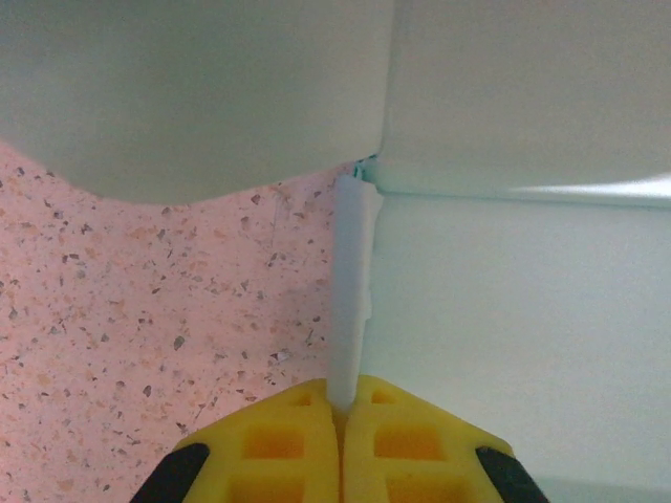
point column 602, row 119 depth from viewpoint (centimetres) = 10.4
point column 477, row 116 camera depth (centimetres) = 10.7
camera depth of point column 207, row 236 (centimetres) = 11.9
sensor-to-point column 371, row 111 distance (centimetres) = 10.9
